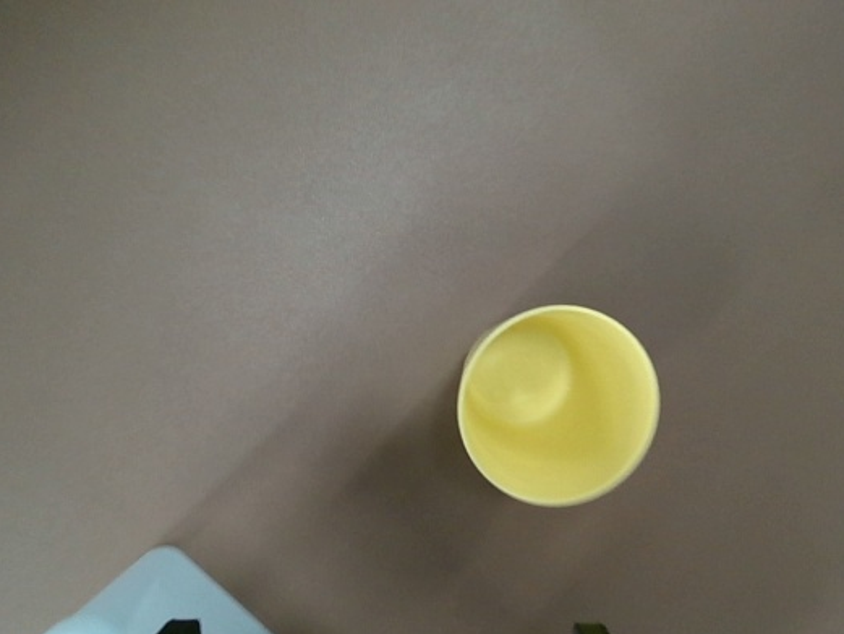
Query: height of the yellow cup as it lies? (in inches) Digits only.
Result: 3.2
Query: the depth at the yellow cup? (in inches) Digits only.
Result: 12.7
